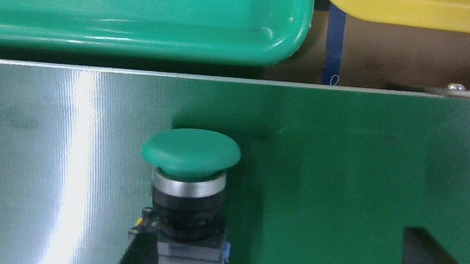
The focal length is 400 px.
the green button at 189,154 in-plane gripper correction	left by 34 mm, up by 35 mm
